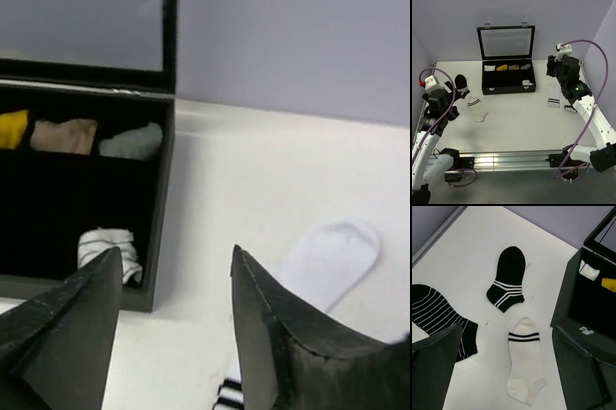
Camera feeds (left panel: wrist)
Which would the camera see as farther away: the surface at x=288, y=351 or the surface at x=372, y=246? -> The surface at x=372, y=246.
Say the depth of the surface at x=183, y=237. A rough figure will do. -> About 0.52 metres.
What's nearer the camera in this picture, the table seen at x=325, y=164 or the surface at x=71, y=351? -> The surface at x=71, y=351, I think.
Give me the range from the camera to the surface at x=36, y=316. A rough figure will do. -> Depth: 0.09 metres.
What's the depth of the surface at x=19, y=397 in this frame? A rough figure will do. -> Around 0.06 metres.
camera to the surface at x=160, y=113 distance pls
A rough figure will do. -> The depth is 0.53 metres.
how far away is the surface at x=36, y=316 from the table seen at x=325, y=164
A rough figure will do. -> roughly 0.53 metres
